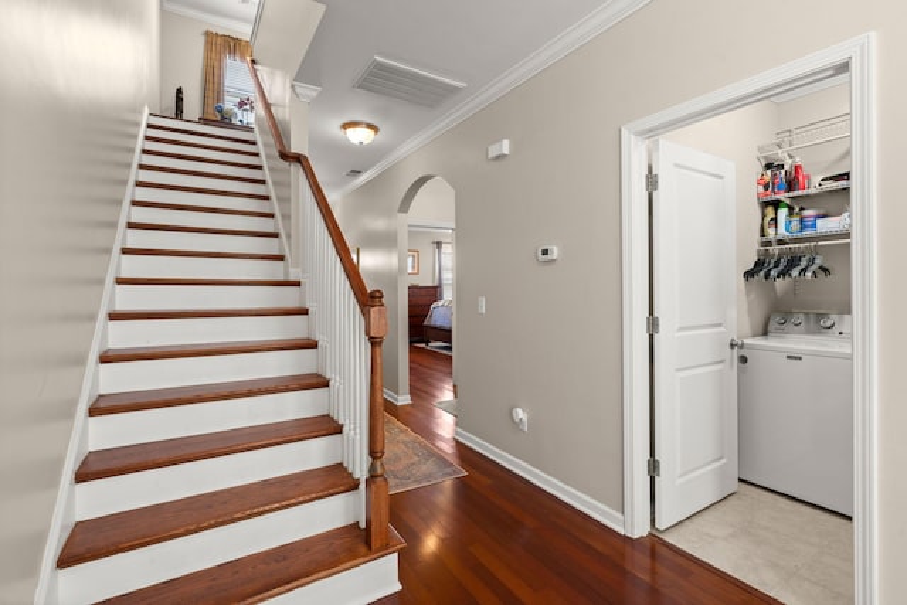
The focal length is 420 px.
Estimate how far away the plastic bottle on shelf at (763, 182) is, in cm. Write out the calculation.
Opposite edges: (763, 166), (764, 198)
Real span: about 22.4 cm
Apparent span = sqrt((764 - 763)^2 + (198 - 166)^2) = 32 px
Depth = focal length * real span / apparent span = 420 * 22.4 / 32 = 294.0 cm
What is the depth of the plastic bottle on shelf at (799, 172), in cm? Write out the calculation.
Opposite edges: (798, 158), (798, 190)
Real span: about 22.0 cm
Apparent span = 190 - 158 = 32 px
Depth = focal length * real span / apparent span = 420 * 22.0 / 32 = 288.8 cm
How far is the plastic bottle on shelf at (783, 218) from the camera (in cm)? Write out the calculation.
Opposite edges: (783, 201), (781, 235)
Real span: about 23.3 cm
Apparent span = sqrt((783 - 781)^2 + (235 - 201)^2) = 34 px
Depth = focal length * real span / apparent span = 420 * 23.3 / 34 = 287.8 cm
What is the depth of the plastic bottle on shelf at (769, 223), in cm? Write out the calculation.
Opposite edges: (769, 205), (769, 237)
Real span: about 22.9 cm
Apparent span = 237 - 205 = 32 px
Depth = focal length * real span / apparent span = 420 * 22.9 / 32 = 300.6 cm
